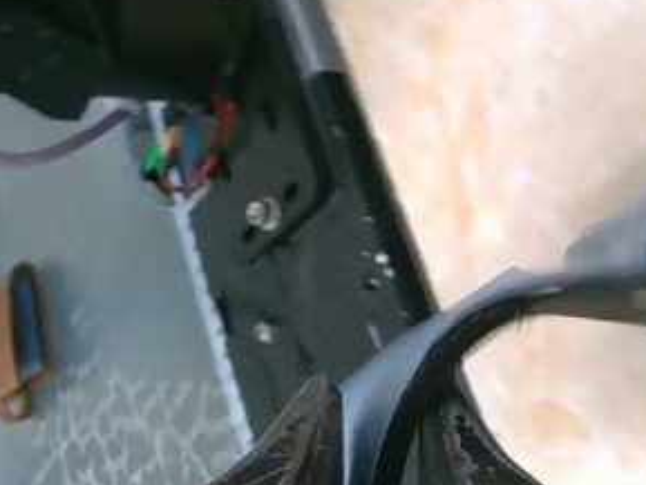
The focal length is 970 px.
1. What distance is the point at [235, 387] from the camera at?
Its depth is about 17.2 inches.
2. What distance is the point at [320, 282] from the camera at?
Its depth is about 15.1 inches.
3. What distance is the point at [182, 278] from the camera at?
Its depth is about 18.6 inches.
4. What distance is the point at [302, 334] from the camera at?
Its depth is about 15.4 inches.
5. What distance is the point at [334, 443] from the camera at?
Its depth is about 4.7 inches.
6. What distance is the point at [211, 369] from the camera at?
Its depth is about 17.9 inches.
